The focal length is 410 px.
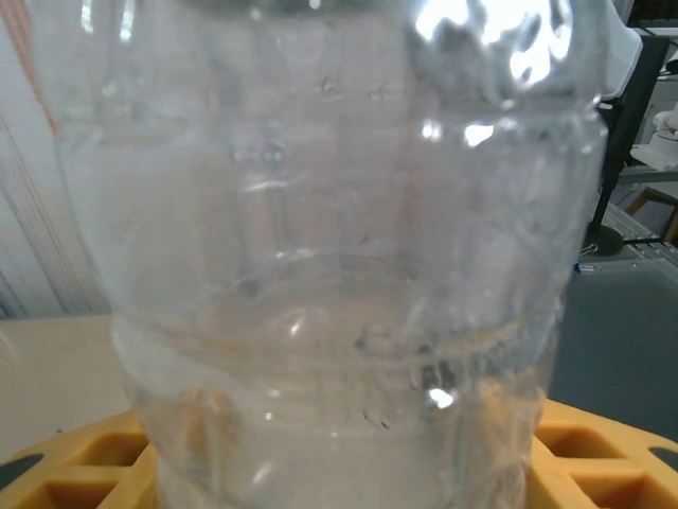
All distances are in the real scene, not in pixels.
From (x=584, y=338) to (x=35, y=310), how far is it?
3.087 ft

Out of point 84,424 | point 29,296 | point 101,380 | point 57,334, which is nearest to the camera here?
point 84,424

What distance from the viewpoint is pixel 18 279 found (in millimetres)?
719

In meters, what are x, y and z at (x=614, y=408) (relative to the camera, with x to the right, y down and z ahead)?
(0.351, 0.196, 0.511)

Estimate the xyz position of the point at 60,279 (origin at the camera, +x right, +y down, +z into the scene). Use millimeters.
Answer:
(-487, 49, 727)

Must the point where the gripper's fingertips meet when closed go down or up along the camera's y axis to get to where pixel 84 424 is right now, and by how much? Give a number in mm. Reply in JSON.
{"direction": "down", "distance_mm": 185}

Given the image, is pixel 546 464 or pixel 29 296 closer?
pixel 546 464

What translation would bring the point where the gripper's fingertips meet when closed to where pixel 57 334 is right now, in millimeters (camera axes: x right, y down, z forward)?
(-445, 98, 562)

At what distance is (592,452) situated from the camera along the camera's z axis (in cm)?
6.4

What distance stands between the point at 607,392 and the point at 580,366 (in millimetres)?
48

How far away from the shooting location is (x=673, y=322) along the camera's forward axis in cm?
63.7

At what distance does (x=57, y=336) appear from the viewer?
65.1cm

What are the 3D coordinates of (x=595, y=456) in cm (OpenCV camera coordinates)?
(4.0, 3.1, 6.3)

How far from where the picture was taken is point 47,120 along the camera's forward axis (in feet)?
1.915

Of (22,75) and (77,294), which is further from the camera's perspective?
(77,294)

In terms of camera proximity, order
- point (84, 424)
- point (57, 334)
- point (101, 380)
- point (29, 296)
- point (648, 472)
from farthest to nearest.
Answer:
point (29, 296) > point (57, 334) > point (101, 380) > point (84, 424) > point (648, 472)

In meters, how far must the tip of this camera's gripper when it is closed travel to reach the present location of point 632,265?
0.868

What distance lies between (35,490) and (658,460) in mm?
87

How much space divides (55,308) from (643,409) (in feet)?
3.085

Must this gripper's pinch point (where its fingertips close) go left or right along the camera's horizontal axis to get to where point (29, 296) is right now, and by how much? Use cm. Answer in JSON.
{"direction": "left", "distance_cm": 55.5}

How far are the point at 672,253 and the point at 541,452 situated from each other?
0.960 m

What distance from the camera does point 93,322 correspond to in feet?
2.222

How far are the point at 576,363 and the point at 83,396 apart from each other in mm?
684

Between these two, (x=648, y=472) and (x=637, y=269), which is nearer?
(x=648, y=472)

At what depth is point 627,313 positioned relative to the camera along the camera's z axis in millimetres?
657

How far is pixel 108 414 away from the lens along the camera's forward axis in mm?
529

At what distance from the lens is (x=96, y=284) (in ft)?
2.420
